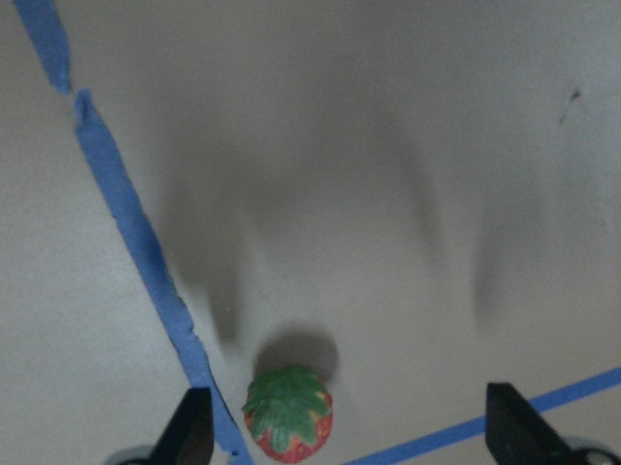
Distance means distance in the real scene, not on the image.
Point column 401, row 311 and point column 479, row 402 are 6.4 cm apart.
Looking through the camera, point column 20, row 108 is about 12.6 cm away.
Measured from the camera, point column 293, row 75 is 13.6 cm away.
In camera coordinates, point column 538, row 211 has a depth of 16.7 cm.
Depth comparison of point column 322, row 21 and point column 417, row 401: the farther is point column 417, row 401.
